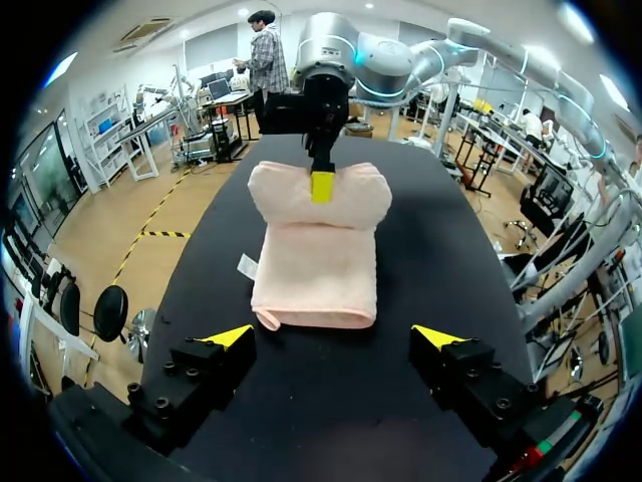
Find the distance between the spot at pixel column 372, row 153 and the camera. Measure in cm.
The camera is separated from the spot at pixel column 372, row 153 by 63.3 cm.

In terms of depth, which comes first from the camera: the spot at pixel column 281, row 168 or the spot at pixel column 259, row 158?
Of the two, the spot at pixel column 281, row 168 and the spot at pixel column 259, row 158, the one nearest the camera is the spot at pixel column 281, row 168.

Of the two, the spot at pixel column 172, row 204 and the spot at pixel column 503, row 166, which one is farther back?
Of the spot at pixel column 172, row 204 and the spot at pixel column 503, row 166, the more distant from the viewpoint is the spot at pixel column 503, row 166.

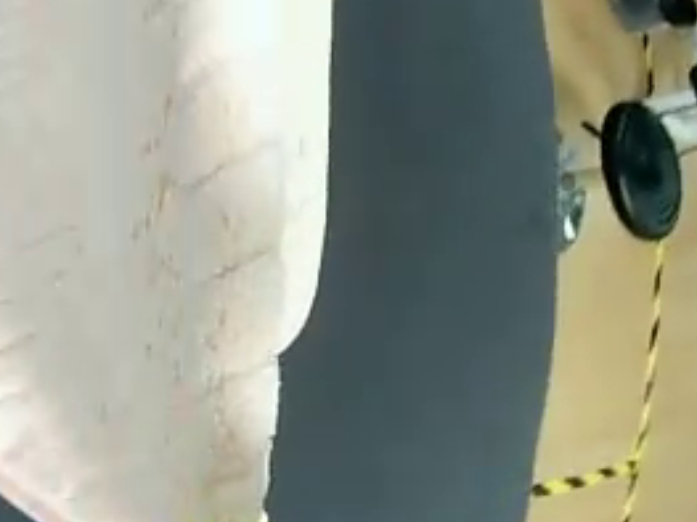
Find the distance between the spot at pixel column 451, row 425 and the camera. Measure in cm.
The camera is separated from the spot at pixel column 451, row 425 by 33.1 cm.

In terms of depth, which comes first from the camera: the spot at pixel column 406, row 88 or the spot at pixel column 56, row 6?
Of the two, the spot at pixel column 406, row 88 and the spot at pixel column 56, row 6, the one nearest the camera is the spot at pixel column 56, row 6.

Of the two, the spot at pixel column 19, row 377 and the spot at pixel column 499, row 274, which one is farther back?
Of the spot at pixel column 19, row 377 and the spot at pixel column 499, row 274, the more distant from the viewpoint is the spot at pixel column 499, row 274.

